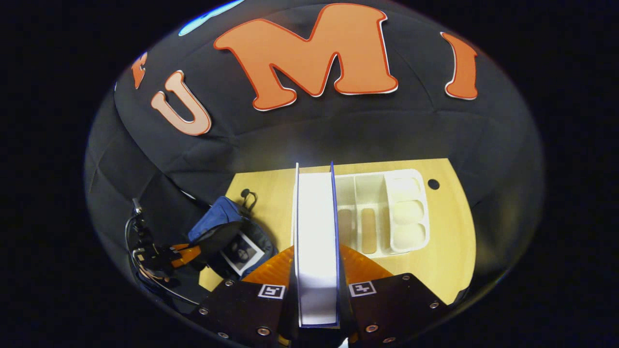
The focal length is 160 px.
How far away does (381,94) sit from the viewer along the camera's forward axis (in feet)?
0.93

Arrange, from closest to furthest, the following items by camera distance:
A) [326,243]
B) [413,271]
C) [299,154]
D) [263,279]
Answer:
[263,279] < [326,243] < [413,271] < [299,154]

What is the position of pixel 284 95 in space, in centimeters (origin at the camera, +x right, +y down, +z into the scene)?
(-6.2, -22.2, 31.6)

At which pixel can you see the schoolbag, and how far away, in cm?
(217, 215), 51.2 cm

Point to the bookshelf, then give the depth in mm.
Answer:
(387, 208), 348 mm

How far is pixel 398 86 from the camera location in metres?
0.25

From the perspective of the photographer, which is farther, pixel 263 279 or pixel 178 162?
pixel 178 162

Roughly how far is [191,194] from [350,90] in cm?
101.7

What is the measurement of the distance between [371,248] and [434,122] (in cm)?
48.0

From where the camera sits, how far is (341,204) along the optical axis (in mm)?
514

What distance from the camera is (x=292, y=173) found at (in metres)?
0.72

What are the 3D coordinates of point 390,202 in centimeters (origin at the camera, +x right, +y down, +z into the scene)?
(19.4, 6.6, 33.3)

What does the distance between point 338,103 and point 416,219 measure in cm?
36.9

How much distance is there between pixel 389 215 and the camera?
1.066 feet

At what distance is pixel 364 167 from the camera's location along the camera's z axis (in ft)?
2.03

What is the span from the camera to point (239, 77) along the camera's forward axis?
0.26m

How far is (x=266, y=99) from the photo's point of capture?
0.33m

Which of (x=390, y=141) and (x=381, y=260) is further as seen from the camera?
(x=390, y=141)

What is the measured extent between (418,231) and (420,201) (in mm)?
85
